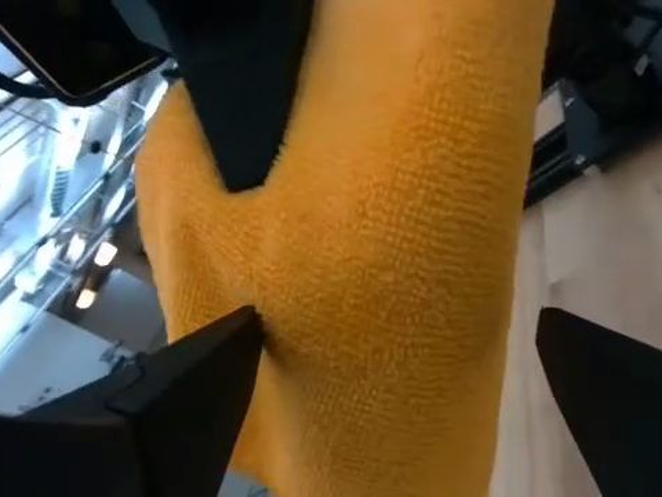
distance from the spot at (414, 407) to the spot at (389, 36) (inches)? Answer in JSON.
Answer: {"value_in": 3.2}
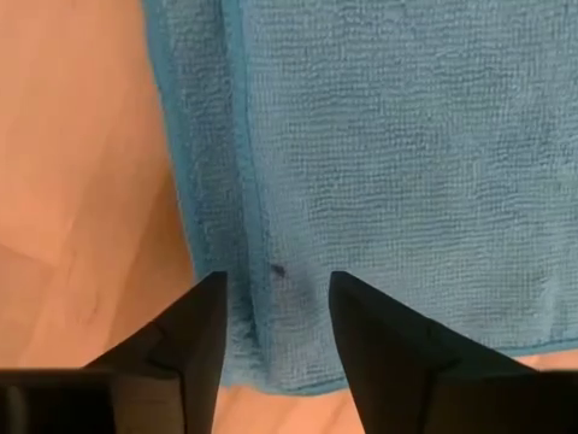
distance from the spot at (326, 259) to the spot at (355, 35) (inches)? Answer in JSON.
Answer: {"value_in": 2.6}
